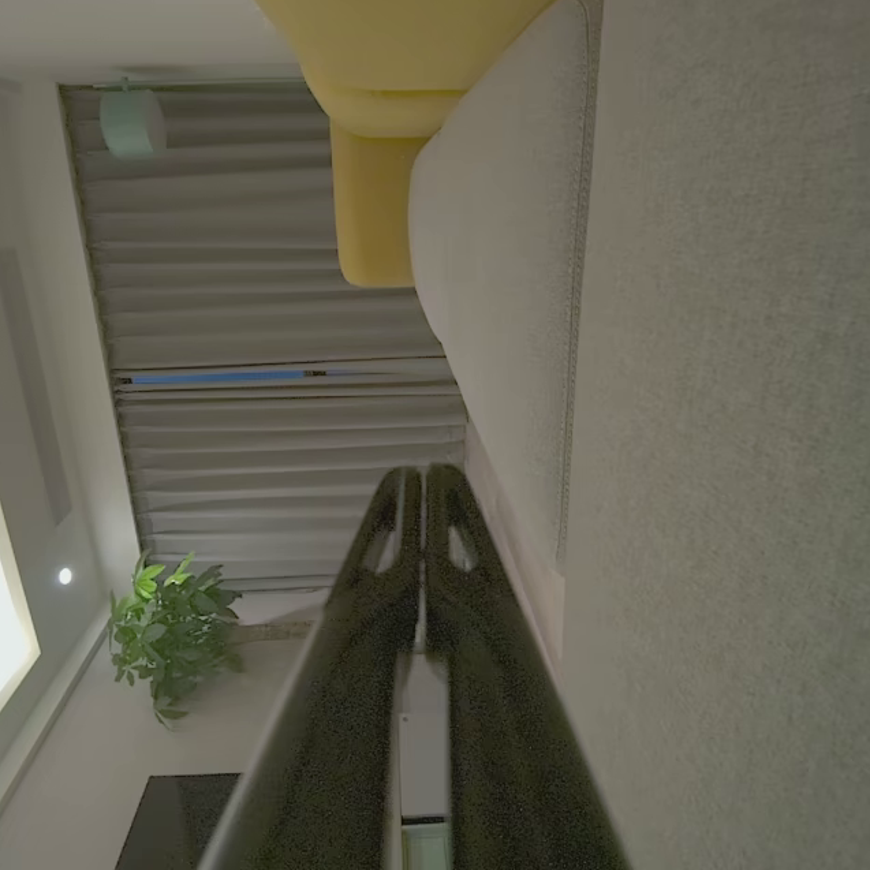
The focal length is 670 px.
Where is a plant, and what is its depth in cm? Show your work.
Pixel: (175, 619)
Opposite edges: (117, 677), (225, 590)
Apparent span = sqrt((225 - 117)**2 + (677 - 590)**2) = 139 px
Physical span ~ 70.9 cm
Distance = focal length * physical span / apparent span = 670 * 70.9 / 139 = 341.7 cm
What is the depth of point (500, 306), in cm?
70.3
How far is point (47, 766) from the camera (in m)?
3.078
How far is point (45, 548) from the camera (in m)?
3.596
